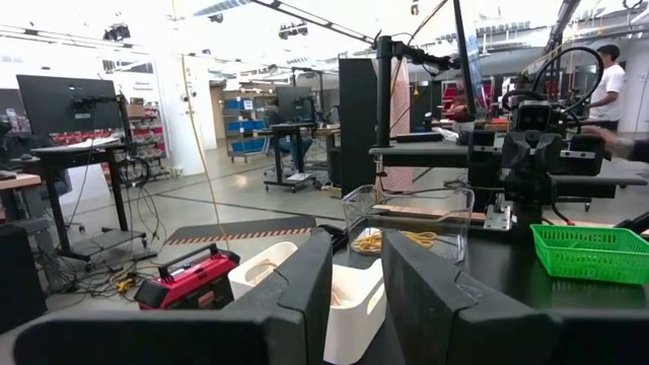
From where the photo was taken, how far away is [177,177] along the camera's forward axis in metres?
5.970

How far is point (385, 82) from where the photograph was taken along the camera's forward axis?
118.2 cm

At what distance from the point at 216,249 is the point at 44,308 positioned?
1.306 metres

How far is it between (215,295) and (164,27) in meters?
4.998

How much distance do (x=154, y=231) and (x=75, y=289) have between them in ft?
3.441

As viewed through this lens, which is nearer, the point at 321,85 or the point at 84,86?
the point at 84,86

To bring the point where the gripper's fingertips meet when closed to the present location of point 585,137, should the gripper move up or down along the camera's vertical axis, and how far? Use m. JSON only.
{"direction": "up", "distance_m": 0.094}

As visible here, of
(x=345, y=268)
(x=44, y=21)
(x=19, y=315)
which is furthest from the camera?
(x=44, y=21)

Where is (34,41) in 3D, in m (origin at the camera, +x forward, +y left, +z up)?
(4.245, 3.815, 1.887)

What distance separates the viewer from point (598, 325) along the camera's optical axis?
3.4 cm

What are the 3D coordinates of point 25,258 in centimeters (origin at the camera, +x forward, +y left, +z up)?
(198.0, 183.8, -44.2)

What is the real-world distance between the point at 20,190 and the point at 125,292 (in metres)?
0.986

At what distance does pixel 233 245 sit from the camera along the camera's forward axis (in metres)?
2.994

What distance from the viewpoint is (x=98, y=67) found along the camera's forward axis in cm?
490.9

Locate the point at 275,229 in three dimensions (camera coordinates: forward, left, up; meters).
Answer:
(3.337, 0.528, -0.447)

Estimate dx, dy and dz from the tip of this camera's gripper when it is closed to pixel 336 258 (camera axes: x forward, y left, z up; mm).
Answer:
(552, -8, -127)

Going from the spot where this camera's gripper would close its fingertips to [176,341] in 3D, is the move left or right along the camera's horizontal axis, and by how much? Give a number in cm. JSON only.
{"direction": "left", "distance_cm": 2.6}

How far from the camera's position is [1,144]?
2337 mm

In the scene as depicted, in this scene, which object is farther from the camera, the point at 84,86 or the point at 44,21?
the point at 44,21

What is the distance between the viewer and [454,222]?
67.6cm

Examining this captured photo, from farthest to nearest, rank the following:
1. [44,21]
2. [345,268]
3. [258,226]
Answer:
[44,21] > [258,226] > [345,268]

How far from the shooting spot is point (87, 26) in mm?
4720

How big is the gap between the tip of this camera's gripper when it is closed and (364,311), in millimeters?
296

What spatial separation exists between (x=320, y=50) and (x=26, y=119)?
13.511 ft

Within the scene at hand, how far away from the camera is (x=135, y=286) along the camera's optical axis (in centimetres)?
236.5

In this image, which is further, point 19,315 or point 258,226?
point 258,226

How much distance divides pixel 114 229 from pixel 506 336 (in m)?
3.924
